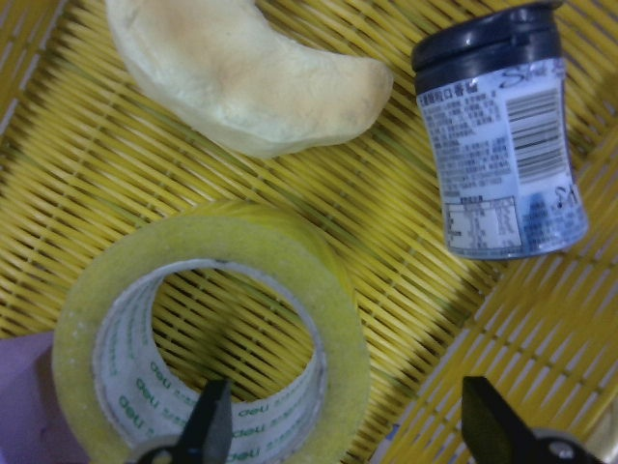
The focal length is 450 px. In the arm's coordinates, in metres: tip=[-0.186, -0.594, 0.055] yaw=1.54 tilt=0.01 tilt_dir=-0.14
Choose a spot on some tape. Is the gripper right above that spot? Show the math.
Tape: at (121, 396)
Where the gripper would land: (344, 395)
Offset right in the picture ≈ -0.081 m
Offset up in the picture ≈ 0.000 m
Picture right, in the arm's axes = (cos(yaw), sin(yaw)) = (cos(1.54), sin(1.54)) = (0.031, 1.000)
Picture up, in the arm's axes = (-sin(yaw), cos(yaw)) = (-1.000, 0.031)
Move = offset right · picture right + offset up · picture up = -0.081 · (0.031, 1.000) + 0.000 · (-1.000, 0.031) = (-0.003, -0.081) m
Target = tip + move = (-0.186, -0.594) + (-0.003, -0.081) = (-0.189, -0.675) m
Distance to move = √((-0.003)² + (-0.081)²) = 0.081 m
Lined up (within 0.02 m)? 0.081 ≥ 0.02, so no
